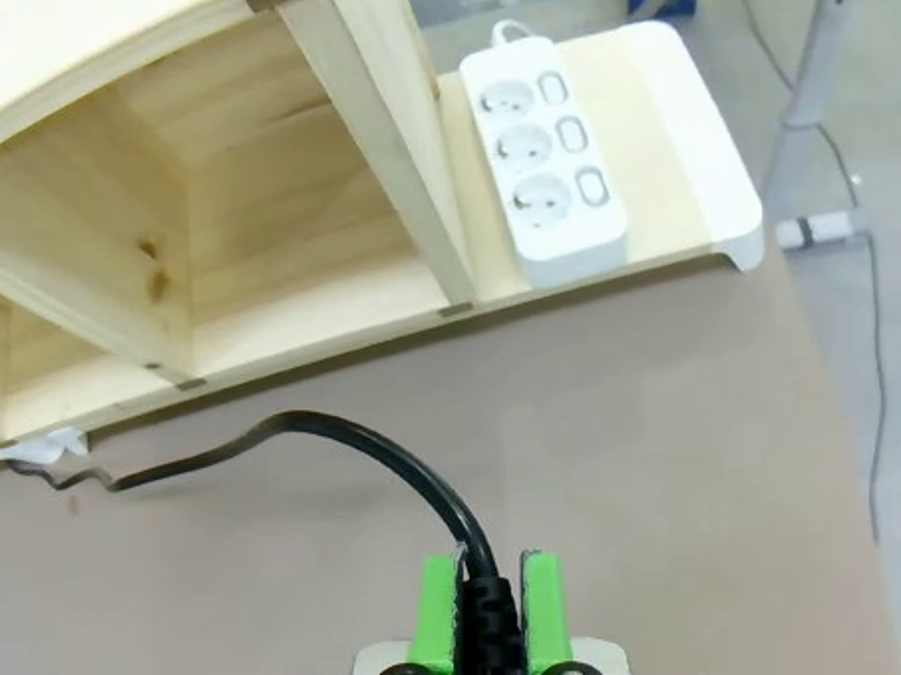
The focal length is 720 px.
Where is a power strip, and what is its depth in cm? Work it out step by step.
Pixel: (555, 148)
Opposite edges: (490, 167), (589, 135)
Apparent size = √((589 − 490)² + (167 − 135)²) = 104 px
True size ≈ 6.7 cm
Depth = focal length × true size ÷ apparent size = 720 × 6.7 ÷ 104 = 46.4 cm
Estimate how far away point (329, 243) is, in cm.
47.0
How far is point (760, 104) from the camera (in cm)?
152.7
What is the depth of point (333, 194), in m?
0.48
